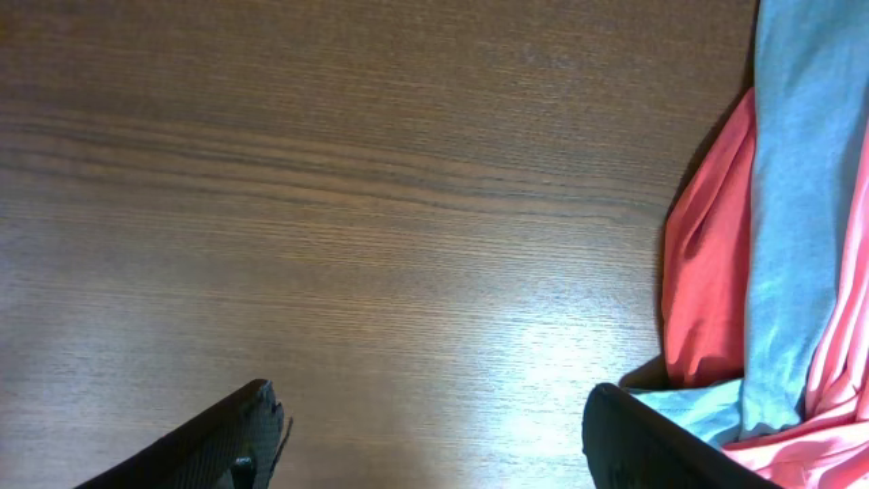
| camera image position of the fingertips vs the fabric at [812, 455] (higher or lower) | higher |
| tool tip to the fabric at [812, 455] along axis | 13 cm |
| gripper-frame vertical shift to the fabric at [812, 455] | 17 cm down |
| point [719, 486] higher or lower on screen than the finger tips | lower |
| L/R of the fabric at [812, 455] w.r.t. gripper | right |
